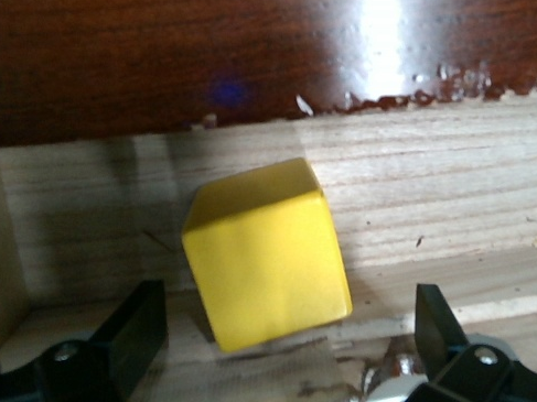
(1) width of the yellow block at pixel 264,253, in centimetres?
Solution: 4.8
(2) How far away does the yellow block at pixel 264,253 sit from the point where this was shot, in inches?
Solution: 5.5
